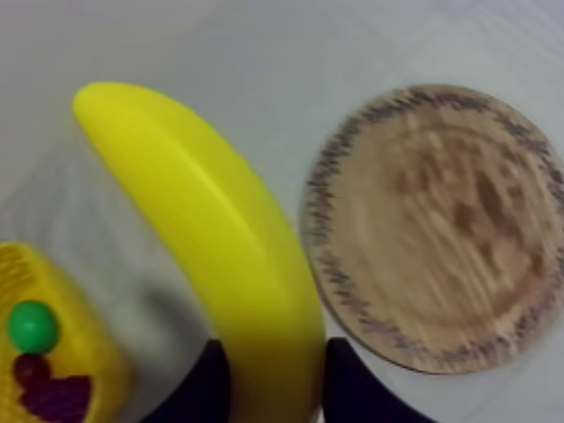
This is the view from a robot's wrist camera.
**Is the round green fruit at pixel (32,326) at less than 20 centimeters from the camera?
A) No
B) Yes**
A)

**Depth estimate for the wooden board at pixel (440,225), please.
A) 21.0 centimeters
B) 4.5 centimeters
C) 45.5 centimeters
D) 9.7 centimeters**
C)

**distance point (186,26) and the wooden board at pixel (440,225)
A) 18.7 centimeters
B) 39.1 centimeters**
B)

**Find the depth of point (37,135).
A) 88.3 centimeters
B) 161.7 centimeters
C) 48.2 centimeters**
C)

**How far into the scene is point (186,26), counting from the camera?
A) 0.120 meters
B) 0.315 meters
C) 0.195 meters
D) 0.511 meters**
D)

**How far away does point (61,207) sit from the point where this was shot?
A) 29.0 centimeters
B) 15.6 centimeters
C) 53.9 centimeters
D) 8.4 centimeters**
C)

